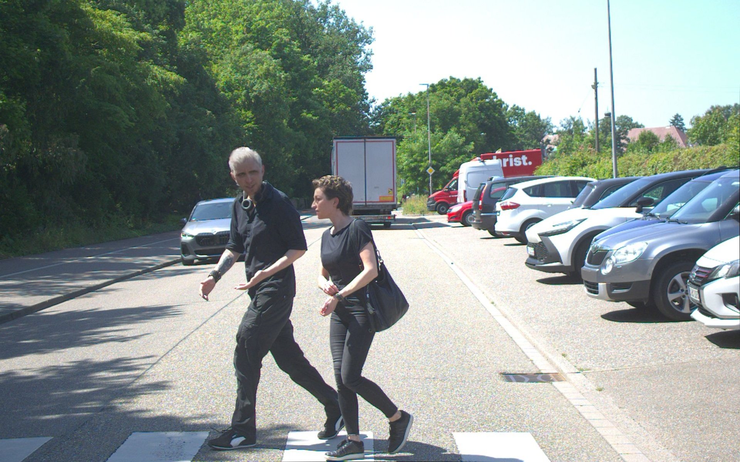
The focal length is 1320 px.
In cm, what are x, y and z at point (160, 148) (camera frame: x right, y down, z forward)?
(-949, -352, 6041)

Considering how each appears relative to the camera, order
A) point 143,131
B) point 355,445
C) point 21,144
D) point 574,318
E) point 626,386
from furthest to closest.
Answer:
point 143,131, point 21,144, point 574,318, point 626,386, point 355,445

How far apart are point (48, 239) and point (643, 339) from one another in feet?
87.4

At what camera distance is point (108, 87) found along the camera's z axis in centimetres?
4733

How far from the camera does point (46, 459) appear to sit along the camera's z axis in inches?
307

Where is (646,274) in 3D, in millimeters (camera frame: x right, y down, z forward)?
(2984, 515, 14096)

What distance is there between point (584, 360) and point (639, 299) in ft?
7.87

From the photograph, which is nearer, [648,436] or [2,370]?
[648,436]

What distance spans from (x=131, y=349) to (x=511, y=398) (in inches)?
193

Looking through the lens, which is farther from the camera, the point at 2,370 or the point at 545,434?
the point at 2,370

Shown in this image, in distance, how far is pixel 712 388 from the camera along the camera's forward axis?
32.5 ft

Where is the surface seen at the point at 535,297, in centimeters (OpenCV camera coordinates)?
(235, 99, 1848)

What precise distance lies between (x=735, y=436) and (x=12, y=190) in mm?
31866

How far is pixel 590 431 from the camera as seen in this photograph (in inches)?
341

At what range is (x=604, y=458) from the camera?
305 inches

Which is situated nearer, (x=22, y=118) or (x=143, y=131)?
(x=22, y=118)

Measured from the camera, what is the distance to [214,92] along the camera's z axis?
69608 millimetres

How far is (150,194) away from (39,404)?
46.0 meters

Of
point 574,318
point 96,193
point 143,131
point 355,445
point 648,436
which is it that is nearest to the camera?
point 355,445

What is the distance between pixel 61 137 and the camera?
42837 mm

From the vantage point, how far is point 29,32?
123 feet

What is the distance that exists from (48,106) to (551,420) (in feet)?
105

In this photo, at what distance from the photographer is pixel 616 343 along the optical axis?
12957 mm
